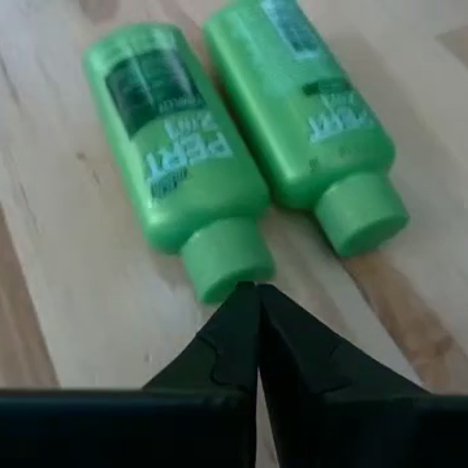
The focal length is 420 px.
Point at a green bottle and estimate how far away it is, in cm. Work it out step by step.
Pixel: (195, 186)
Endpoints: (126, 185), (238, 133)
Size in pixels = sqrt((238 - 126)**2 + (185 - 133)**2) = 123 px
Physical size ~ 3.5 cm
Distance from the camera = focal length * physical size / size in pixels = 420 * 3.5 / 123 = 12.0 cm
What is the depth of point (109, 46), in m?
0.135
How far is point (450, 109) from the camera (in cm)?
15.5
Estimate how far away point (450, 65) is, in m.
0.166
